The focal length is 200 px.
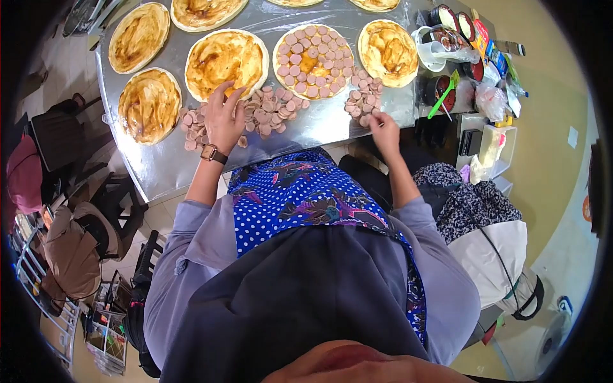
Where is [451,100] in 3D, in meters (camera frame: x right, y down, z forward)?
(0.555, -0.338, 0.538)

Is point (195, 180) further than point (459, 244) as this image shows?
No

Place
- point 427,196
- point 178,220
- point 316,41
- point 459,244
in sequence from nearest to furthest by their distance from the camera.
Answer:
point 178,220, point 316,41, point 459,244, point 427,196

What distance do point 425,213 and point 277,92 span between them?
0.45 metres

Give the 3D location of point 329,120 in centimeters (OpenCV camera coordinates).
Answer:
(6.4, -18.5, 50.8)

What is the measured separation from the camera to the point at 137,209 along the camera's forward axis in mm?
1151

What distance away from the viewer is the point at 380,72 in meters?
0.43

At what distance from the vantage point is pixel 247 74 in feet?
1.27

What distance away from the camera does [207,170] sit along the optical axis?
343 mm

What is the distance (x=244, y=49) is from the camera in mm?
357

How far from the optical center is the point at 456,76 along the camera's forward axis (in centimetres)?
47.0

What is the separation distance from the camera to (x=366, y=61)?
1.371 ft

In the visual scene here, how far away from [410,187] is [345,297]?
1.133 ft

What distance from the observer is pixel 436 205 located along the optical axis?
566 millimetres

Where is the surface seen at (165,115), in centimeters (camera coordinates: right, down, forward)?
(-35.1, -18.4, 37.1)

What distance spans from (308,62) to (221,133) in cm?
26.7

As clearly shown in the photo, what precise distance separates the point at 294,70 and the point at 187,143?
1.062 ft

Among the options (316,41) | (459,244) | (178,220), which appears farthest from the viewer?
(459,244)

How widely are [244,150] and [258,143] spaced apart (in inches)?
1.61

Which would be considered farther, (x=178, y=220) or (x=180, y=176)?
(x=180, y=176)

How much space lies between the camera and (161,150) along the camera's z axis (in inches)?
16.54

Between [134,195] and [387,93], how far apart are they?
1.63 m

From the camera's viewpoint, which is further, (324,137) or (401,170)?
(324,137)
